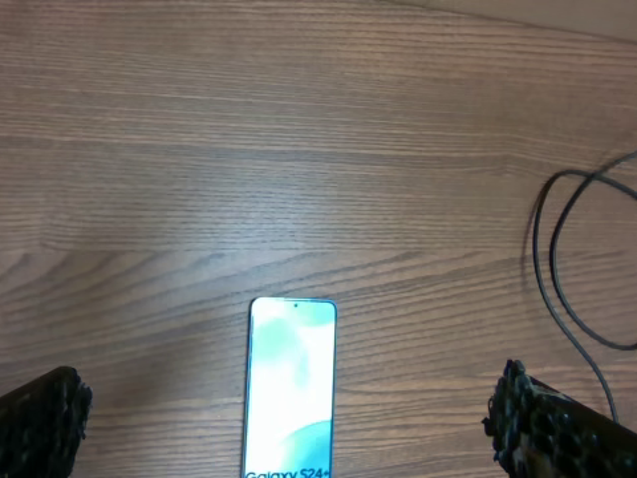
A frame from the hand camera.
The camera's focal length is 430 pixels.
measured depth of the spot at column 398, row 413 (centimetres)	40
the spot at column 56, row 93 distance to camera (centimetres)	34
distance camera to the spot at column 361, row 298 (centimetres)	40
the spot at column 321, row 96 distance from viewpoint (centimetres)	41
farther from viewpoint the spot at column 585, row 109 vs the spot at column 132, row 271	spot at column 585, row 109
